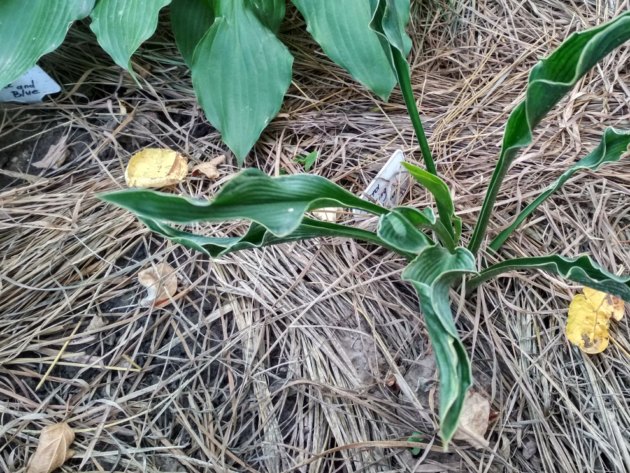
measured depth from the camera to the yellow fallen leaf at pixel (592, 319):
566 mm
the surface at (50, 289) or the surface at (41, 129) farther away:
The surface at (41, 129)
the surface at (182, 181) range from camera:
677 mm
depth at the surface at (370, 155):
685 mm
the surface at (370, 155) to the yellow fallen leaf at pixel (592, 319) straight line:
251 mm
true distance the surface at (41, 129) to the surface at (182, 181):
172 mm
